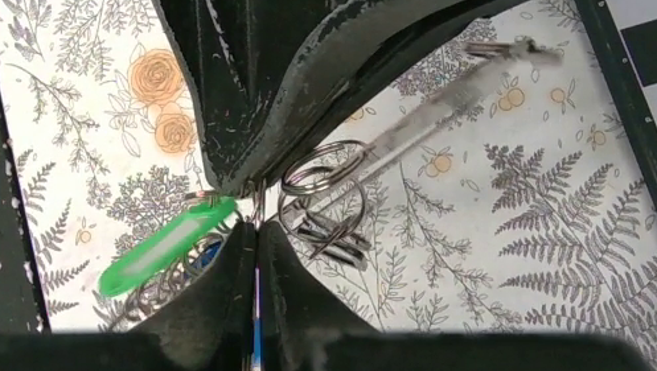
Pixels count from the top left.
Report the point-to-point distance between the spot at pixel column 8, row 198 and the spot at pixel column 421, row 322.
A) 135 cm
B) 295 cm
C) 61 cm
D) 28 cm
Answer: D
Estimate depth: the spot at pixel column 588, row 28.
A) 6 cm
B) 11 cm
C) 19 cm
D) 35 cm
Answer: D
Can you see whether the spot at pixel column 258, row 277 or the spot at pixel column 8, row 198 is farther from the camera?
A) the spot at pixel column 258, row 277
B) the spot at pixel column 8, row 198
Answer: B
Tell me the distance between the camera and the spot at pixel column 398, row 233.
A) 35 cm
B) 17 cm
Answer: A
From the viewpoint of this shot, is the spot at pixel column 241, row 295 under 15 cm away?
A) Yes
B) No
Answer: A
